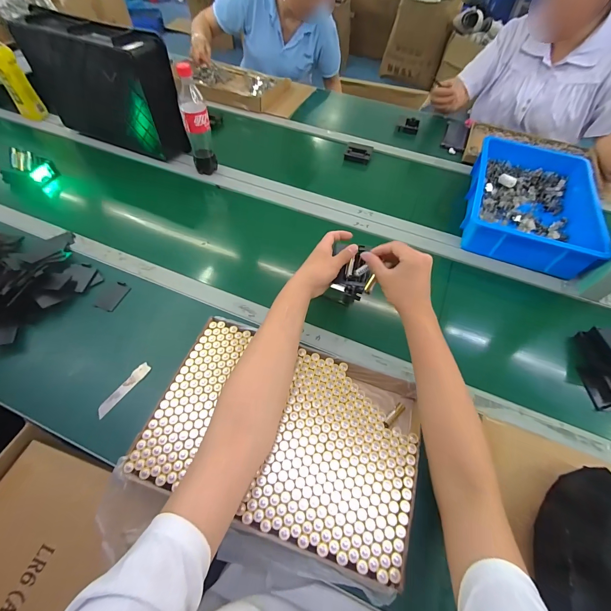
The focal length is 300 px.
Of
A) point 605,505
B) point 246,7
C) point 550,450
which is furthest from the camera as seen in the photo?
point 246,7

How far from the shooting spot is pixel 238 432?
0.358 m

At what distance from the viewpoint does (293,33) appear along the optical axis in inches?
48.21

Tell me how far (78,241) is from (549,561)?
1.014m

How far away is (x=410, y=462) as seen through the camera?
1.356 ft

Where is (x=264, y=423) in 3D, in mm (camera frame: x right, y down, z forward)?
(-54, 153, 386)

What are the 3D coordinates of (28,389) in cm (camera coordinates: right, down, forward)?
(-47.7, 14.4, 51.2)

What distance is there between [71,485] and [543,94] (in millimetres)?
1672

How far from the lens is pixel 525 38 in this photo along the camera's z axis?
1010 millimetres

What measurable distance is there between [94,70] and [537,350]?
138.9 centimetres

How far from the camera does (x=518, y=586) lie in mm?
267

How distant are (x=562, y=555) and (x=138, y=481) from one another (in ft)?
1.781

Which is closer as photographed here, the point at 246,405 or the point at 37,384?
the point at 246,405

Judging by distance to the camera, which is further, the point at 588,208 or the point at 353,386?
the point at 588,208

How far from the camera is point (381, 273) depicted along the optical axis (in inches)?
18.82

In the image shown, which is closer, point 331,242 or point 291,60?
point 331,242

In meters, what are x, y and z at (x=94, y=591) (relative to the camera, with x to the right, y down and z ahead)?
(-0.166, 0.225, 0.234)

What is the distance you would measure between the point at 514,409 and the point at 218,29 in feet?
5.670

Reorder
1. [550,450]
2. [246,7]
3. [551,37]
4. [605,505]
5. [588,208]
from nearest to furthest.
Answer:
[605,505] → [550,450] → [588,208] → [551,37] → [246,7]

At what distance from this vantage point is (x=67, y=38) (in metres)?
0.711

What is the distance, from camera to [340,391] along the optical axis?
0.464 meters

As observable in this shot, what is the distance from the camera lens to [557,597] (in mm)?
356

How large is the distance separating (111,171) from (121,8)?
5.440 ft
